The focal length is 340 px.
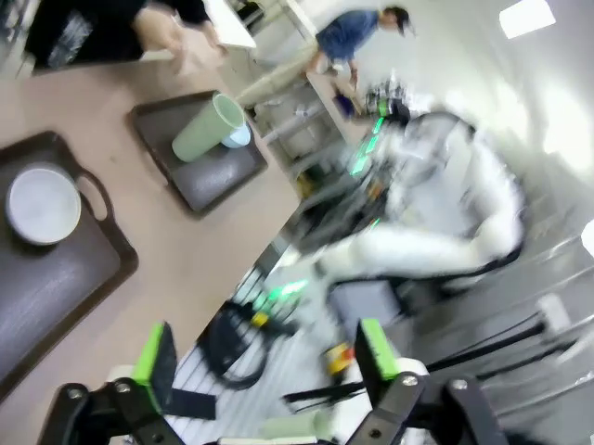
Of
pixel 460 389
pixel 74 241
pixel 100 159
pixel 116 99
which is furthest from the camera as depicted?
pixel 116 99

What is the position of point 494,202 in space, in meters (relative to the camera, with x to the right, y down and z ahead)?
(0.540, -0.072, 0.778)

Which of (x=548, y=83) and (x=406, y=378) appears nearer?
(x=406, y=378)

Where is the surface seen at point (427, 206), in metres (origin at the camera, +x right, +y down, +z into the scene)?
(0.988, -0.170, 2.286)

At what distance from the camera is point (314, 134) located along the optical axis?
3795mm

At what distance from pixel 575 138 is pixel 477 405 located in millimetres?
3102

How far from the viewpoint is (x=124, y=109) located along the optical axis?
634 millimetres

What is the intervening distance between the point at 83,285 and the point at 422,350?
11.853ft

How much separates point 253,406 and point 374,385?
0.763 m

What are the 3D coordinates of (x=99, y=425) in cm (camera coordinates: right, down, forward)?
(-6.2, 6.4, 8.4)

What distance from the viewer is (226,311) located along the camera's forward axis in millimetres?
827

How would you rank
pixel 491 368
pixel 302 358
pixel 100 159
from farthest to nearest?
1. pixel 491 368
2. pixel 302 358
3. pixel 100 159

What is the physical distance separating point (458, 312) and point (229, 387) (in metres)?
3.376

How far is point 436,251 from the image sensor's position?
793 millimetres

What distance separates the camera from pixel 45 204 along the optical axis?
0.412 meters

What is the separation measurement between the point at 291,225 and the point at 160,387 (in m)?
2.641

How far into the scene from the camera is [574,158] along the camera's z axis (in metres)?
2.164

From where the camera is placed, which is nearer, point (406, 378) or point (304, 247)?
point (406, 378)

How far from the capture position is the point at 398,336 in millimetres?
3495

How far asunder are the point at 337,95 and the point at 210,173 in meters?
1.703

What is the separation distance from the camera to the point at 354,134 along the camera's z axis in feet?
6.995

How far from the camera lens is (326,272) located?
3.149 ft

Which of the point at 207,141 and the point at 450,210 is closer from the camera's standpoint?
the point at 207,141
